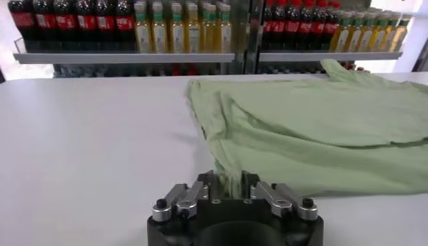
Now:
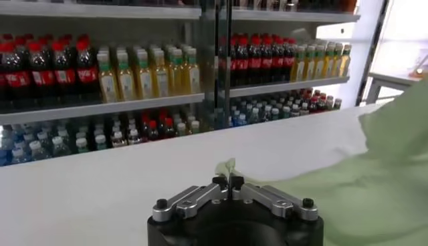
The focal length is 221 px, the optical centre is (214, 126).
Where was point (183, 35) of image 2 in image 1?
out of view
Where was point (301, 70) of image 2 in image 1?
[344, 40]
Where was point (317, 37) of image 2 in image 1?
[372, 5]
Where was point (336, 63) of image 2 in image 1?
[387, 35]
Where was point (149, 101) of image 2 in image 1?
[179, 56]
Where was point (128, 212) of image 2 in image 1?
[135, 117]
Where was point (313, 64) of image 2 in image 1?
[359, 34]
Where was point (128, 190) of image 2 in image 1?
[139, 105]
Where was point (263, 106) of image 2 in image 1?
hidden
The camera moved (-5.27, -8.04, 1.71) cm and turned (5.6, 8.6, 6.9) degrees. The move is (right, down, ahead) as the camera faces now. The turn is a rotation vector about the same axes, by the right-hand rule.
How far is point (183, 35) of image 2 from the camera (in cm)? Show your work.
In image 1: out of view, so can't triangulate
Estimated depth ~ 123.0 cm
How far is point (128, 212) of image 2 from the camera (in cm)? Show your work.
In image 1: (135, 117)
Lens distortion: small
Corrected for the turn = (135, 117) rotated by (-5.6, -8.6, -6.9) degrees = (96, 151)
Shift in y = 151 - 212 = -61 px
Pixels from centre = 151 - 126 = 25 px
Depth = (focal length * move down - pixels from centre * move ahead) / shift = (221 * (-8.04) - 25 * 1.71) / (-61) = (-1776.84 - 42.75) / (-61) = -1819.59 / (-61) = 29.8 cm
